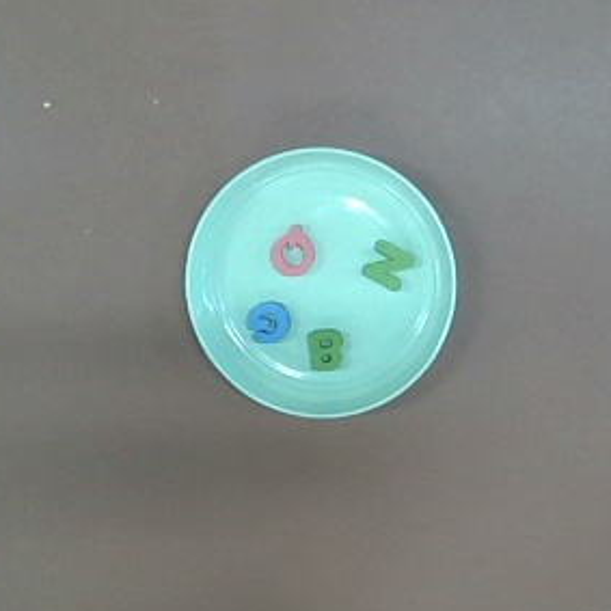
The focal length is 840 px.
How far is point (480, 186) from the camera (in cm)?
62.3
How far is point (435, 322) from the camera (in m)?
0.62
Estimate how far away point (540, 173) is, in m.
0.62
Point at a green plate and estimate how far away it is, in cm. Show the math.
Location: (322, 290)
Edges: (186, 283), (454, 283)
Size in the image = 454 - 186 = 268 px
True size ≈ 19.8 cm
Depth = focal length * true size / size in the image = 840 * 19.8 / 268 = 62.1 cm
